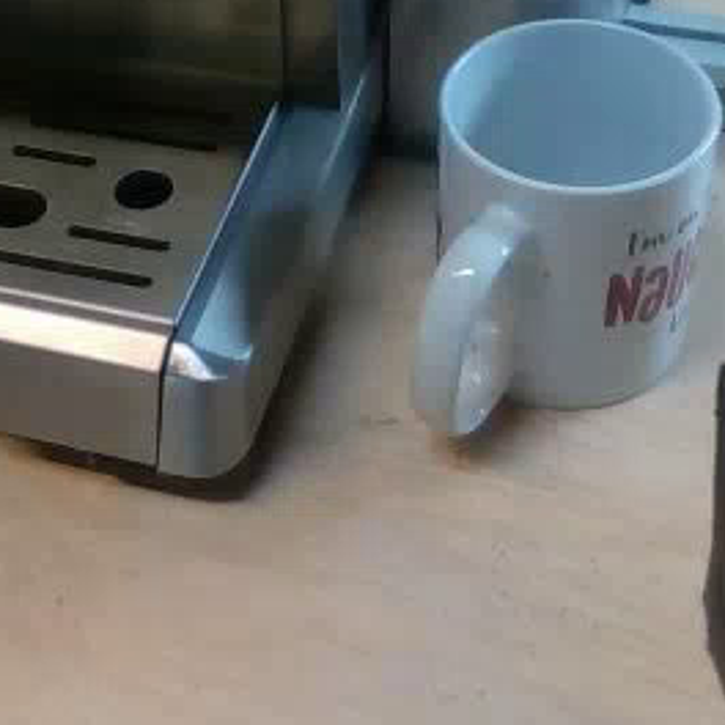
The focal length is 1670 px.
> Distance of the white mug from the lens in mm? Reply in plain English.
About 541 mm.
> How long would the white mug be if I held it up to a ruler in mm? Reply in plain English.
Looks like 120 mm.
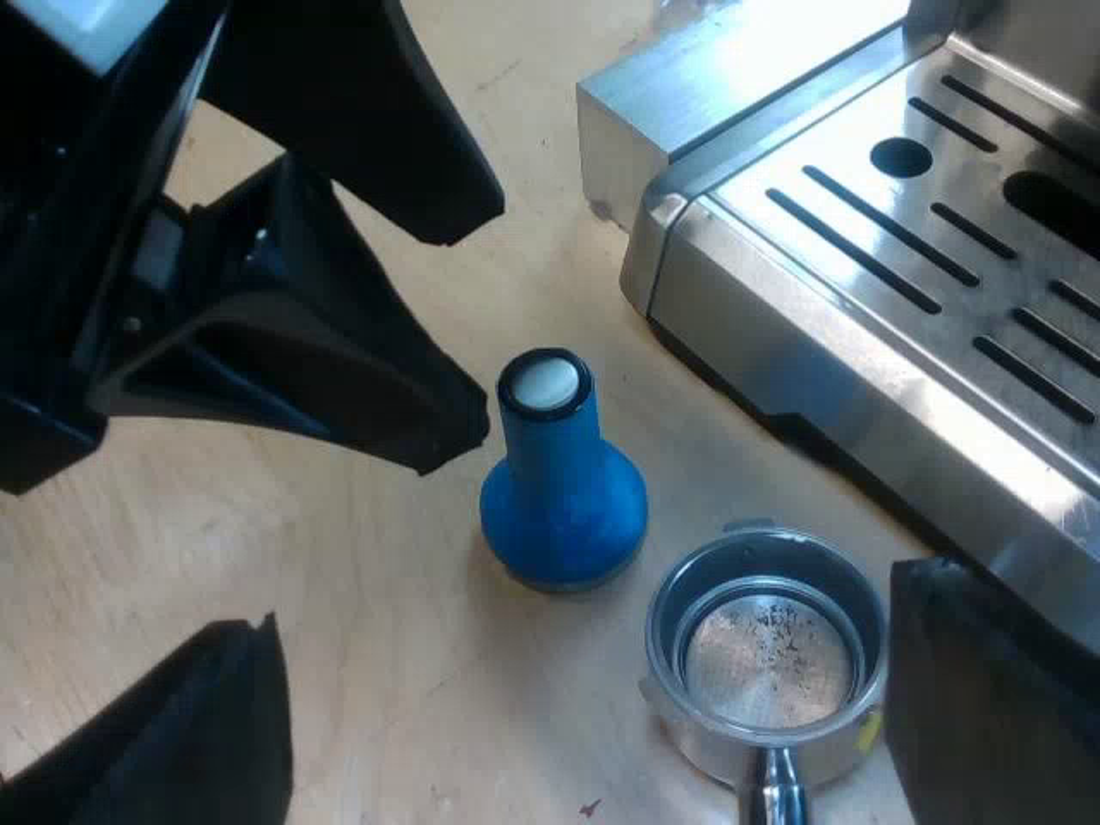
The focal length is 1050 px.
> Distance of the blue tamper from the lens in mm? Reply in plain English.
About 291 mm.
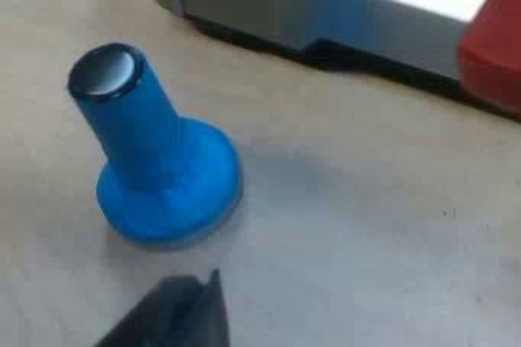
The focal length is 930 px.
> Distance of the blue tamper from the lens in mm? Reply in plain English.
About 319 mm.
